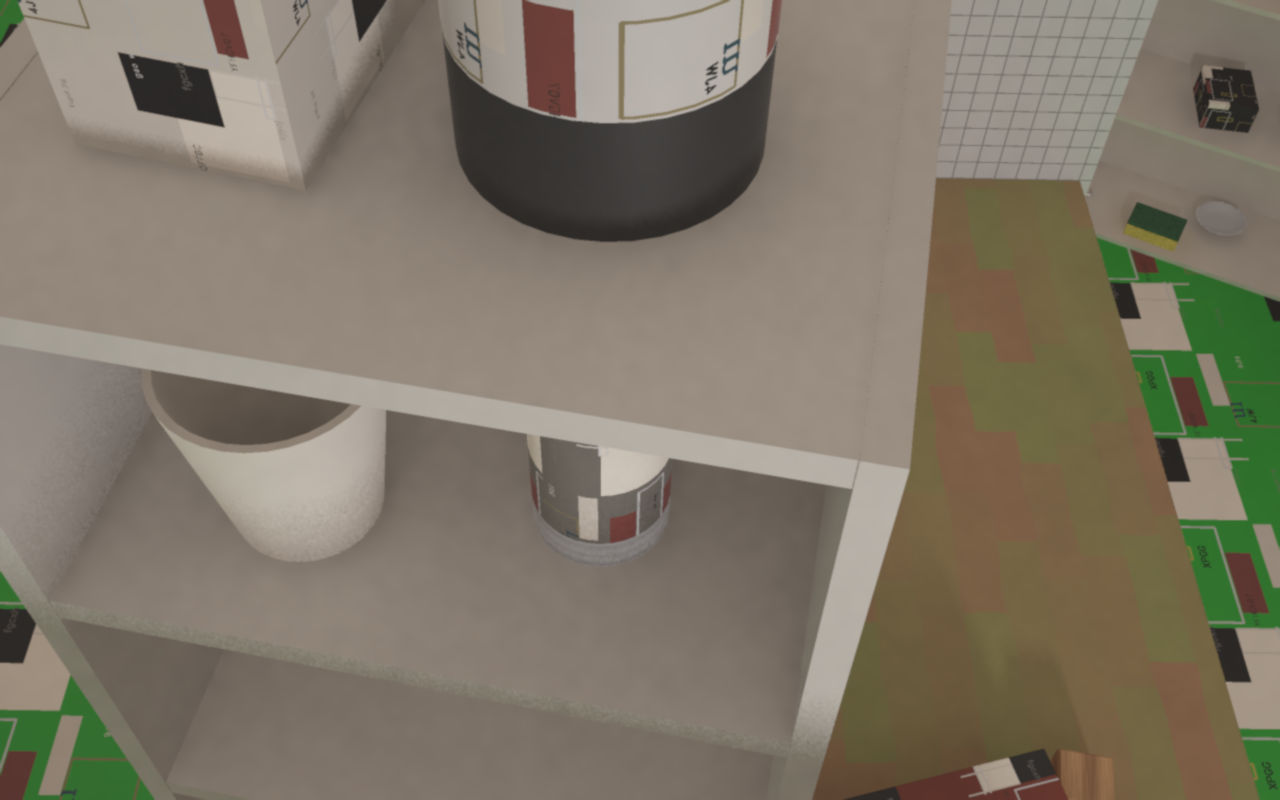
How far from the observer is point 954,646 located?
98.3 cm

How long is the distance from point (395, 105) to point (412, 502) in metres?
0.157

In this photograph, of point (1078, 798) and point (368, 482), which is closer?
point (368, 482)

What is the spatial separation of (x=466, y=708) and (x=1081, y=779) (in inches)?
18.76

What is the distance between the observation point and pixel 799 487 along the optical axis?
1.617 feet

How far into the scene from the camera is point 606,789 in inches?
22.79

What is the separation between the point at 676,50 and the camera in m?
0.310

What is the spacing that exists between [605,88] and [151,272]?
0.419ft

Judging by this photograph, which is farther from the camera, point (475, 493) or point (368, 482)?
point (475, 493)

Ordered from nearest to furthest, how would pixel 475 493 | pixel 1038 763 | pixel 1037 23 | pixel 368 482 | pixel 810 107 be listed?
pixel 810 107
pixel 368 482
pixel 475 493
pixel 1038 763
pixel 1037 23

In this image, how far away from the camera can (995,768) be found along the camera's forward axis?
85.7cm

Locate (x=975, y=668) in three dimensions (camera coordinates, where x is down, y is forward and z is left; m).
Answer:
(0.195, 0.972, -0.243)

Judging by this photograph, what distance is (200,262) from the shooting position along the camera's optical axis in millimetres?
347

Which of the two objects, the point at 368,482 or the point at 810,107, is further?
the point at 368,482

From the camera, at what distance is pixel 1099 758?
35.11 inches

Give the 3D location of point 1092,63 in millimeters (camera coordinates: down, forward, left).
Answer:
(-300, 1195, -403)

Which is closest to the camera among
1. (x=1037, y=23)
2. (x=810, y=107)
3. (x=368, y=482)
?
(x=810, y=107)

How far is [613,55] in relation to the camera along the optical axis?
1.009 ft

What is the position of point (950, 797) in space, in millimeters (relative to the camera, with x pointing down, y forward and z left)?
(250, 845, -195)

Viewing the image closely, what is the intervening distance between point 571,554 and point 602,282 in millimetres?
150

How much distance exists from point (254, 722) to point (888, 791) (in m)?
0.426

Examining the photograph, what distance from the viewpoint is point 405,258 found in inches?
13.74

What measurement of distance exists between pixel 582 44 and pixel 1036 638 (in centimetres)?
79.0
